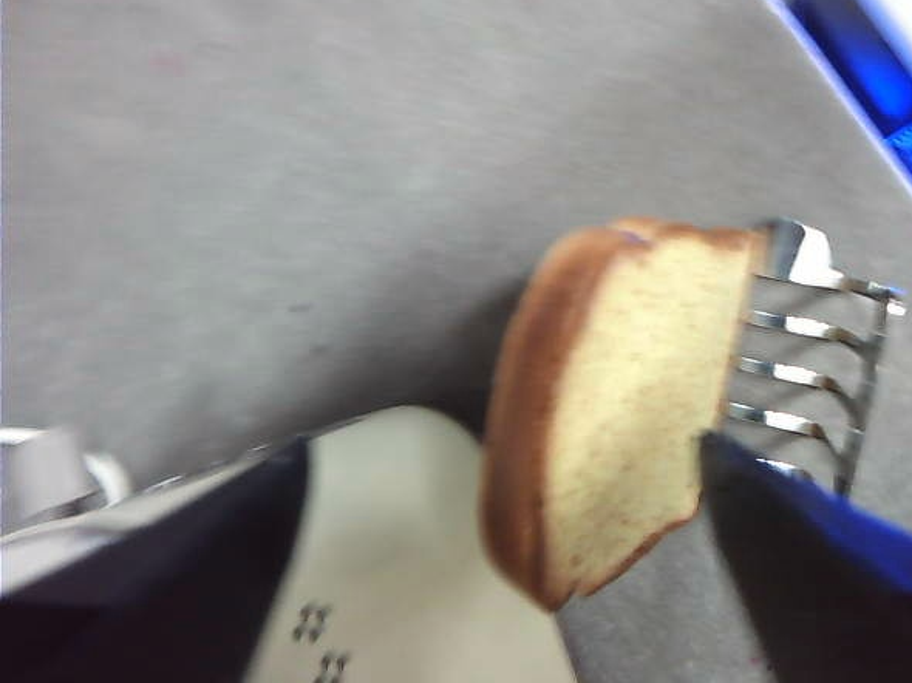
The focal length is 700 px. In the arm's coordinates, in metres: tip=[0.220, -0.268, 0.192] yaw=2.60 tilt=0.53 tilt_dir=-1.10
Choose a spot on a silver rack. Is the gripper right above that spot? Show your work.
Silver rack: pixel (799, 376)
Going straight down, the gripper lands at: (608, 417)
Gap right in the image: about 0.034 m
Gap up in the image: about -0.008 m (as if seen from straight overhead; perspective puts the point's pixel above the landing spot)
Image right, in the arm's axes = (cos(yaw), sin(yaw)) = (cos(2.60), sin(2.60)) = (-0.857, 0.516)
Image up, in the arm's axes = (-sin(yaw), cos(yaw)) = (-0.516, -0.857)
Move = gap right * image right + gap up * image up = 0.034 * (-0.857, 0.516) + (-0.008) * (-0.516, -0.857) = (-0.025, 0.024) m
New position = tip + move = (0.220, -0.268) + (-0.025, 0.024) = (0.195, -0.244) m
Distance to move = sqrt((-0.025)^2 + 0.024^2) = 0.035 m
Lined up (within 0.02 m)? 0.035 >= 0.02, so no
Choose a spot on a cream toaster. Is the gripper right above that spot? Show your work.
Cream toaster: pixel (402, 544)
Going straight down, the gripper lands at: (608, 417)
Gap right in the image: about -0.076 m
Gap up in the image: about -0.054 m
Image right, in the arm's axes = (cos(yaw), sin(yaw)) = (cos(2.60), sin(2.60)) = (-0.857, 0.516)
Image up, in the arm's axes = (-sin(yaw), cos(yaw)) = (-0.516, -0.857)
Move = gap right * image right + gap up * image up = -0.076 * (-0.857, 0.516) + (-0.054) * (-0.516, -0.857) = (0.093, 0.007) m
New position = tip + move = (0.220, -0.268) + (0.093, 0.007) = (0.313, -0.261) m
Distance to move = sqrt(0.093^2 + 0.007^2) = 0.093 m
Lined up (within 0.02 m)? 0.093 >= 0.02, so no
